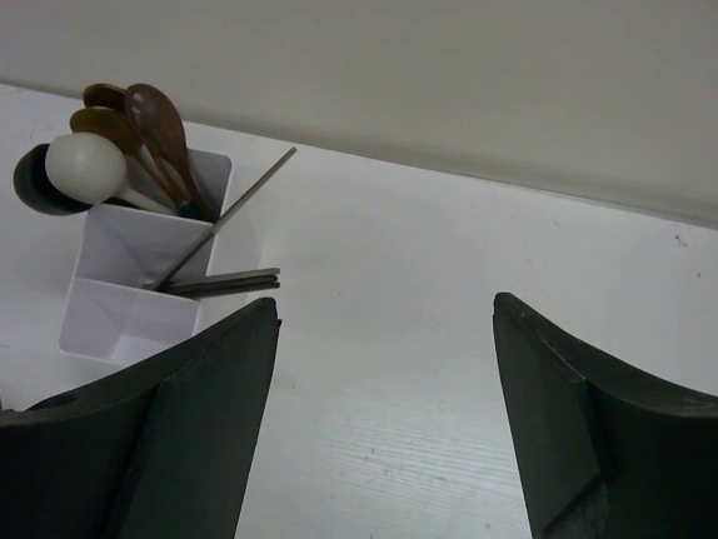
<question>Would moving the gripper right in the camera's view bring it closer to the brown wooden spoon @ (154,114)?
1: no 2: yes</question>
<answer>1</answer>
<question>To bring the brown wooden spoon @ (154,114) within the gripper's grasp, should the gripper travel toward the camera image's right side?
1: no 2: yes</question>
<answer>1</answer>
